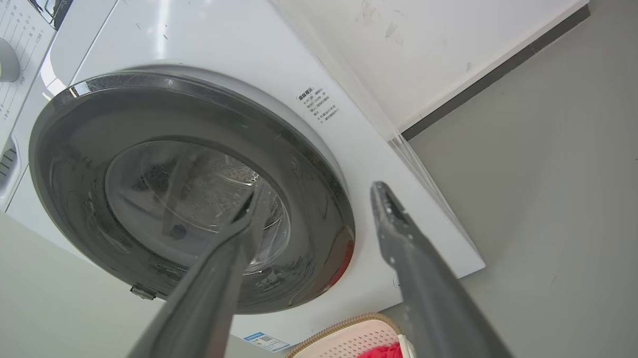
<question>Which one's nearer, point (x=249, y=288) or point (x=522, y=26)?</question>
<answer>point (x=249, y=288)</answer>
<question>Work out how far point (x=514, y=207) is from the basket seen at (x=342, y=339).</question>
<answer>49.4 centimeters</answer>
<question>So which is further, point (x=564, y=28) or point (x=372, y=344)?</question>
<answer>point (x=564, y=28)</answer>
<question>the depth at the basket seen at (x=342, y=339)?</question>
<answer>54.8 centimeters</answer>
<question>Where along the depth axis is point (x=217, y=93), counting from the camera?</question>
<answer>26.6 centimeters</answer>
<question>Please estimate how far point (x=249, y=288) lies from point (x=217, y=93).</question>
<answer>40.0 centimeters</answer>
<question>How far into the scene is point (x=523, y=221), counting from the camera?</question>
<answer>56.7 centimeters</answer>
